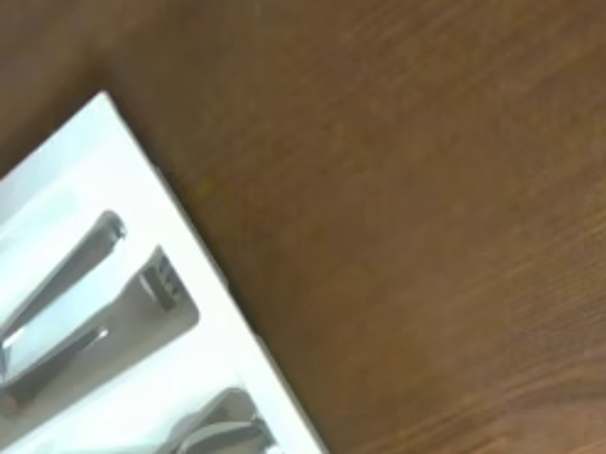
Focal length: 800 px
depth difference (point (30,384) farther than point (509,452)): 10.7 cm.
depth of point (455,322): 37.1 cm.
point (526,40) camera depth: 33.8 cm.
